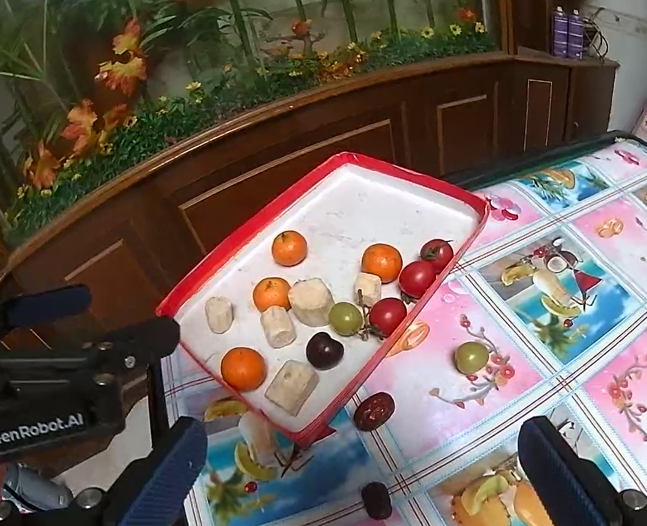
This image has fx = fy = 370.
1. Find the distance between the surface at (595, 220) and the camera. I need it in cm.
33.5 cm
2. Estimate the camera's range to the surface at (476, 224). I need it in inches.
14.2 in
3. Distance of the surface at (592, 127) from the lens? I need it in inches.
47.9 in
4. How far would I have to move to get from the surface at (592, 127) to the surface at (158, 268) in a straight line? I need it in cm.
174.5 cm
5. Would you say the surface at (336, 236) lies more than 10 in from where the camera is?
Yes
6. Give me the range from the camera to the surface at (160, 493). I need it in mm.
72 mm
